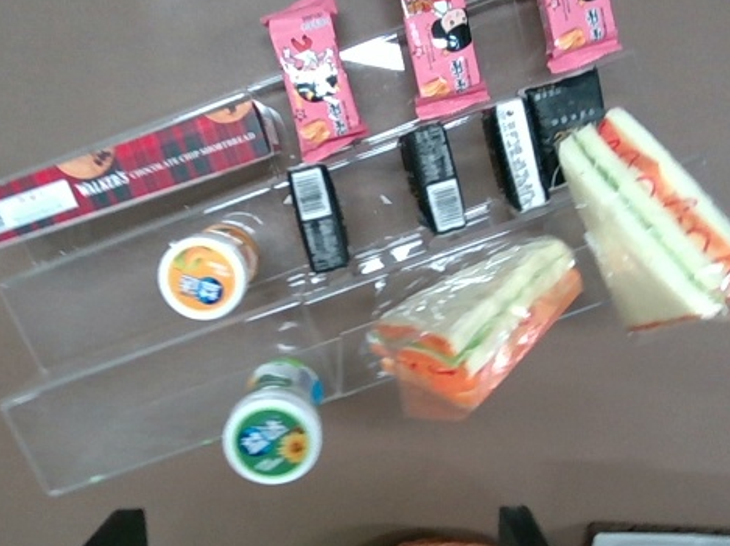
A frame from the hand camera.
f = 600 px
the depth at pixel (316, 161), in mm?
Around 492 millimeters
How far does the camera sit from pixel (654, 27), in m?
Around 0.534 meters
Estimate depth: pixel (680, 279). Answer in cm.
Around 32.1 centimeters
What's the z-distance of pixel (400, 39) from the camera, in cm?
Around 52.7 centimeters
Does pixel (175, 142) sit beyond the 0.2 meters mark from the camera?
Yes
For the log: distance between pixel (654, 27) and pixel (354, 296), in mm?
Around 357 millimeters
